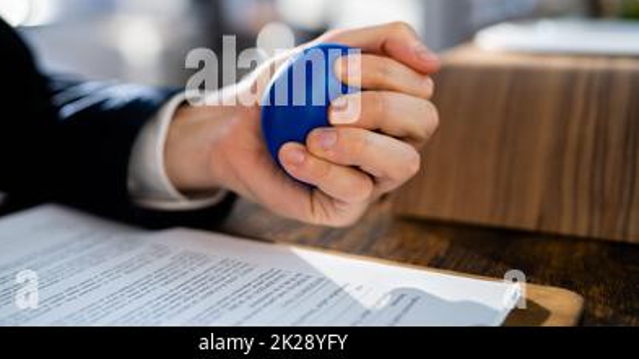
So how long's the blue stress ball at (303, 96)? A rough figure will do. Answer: about 7 centimetres
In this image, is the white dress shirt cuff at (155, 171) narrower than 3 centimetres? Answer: no
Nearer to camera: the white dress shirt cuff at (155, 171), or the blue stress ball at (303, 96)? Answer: the blue stress ball
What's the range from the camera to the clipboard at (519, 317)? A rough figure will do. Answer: about 49 centimetres
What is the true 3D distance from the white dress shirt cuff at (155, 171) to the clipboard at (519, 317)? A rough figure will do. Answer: about 27 centimetres
